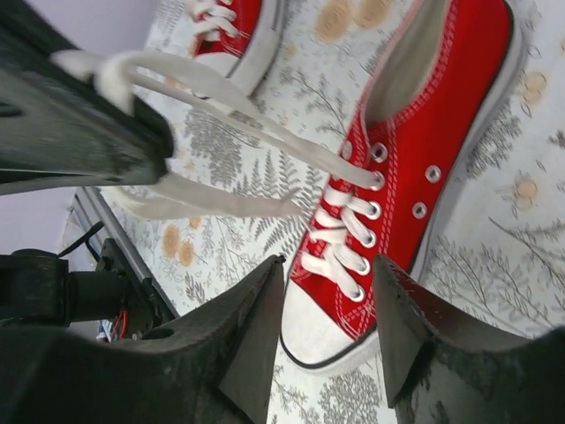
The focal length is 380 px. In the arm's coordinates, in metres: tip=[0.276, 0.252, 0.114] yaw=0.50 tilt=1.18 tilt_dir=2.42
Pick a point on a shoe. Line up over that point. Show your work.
Shoe: at (451, 61)
Where the gripper would land: (446, 269)
Gap right in the picture ≈ 0.034 m
Gap up in the picture ≈ 0.098 m
Picture right, in the arm's axes = (cos(yaw), sin(yaw)) = (cos(0.50), sin(0.50)) = (0.878, 0.479)
Picture up, in the arm's axes = (-sin(yaw), cos(yaw)) = (-0.479, 0.878)
Move = gap right * picture right + gap up * picture up = 0.034 * (0.878, 0.479) + 0.098 * (-0.479, 0.878) = (-0.017, 0.102) m
Target = tip + move = (0.276, 0.252) + (-0.017, 0.102) = (0.259, 0.354) m
Length of the move = sqrt((-0.017)^2 + 0.102^2) = 0.103 m
Lined up before the move (within 0.02 m)? 0.103 >= 0.02, so no
